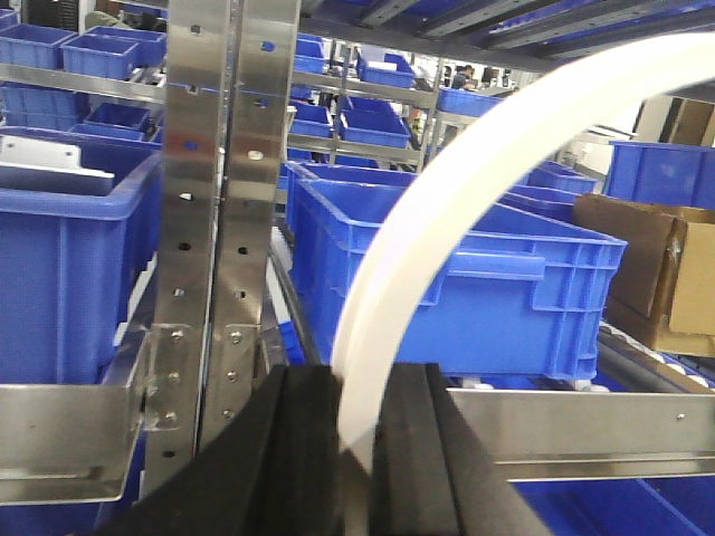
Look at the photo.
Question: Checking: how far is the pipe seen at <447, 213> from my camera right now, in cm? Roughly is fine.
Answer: 9 cm or so.

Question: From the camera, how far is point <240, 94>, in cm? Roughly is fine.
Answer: Roughly 51 cm from the viewpoint.

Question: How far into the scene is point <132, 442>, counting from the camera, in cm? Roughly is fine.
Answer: Point <132, 442> sits about 47 cm away.

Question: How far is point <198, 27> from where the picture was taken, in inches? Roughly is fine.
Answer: About 19 in.

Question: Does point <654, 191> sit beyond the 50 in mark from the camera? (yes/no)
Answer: No

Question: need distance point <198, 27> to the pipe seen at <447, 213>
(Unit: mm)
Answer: My estimate is 444 mm.

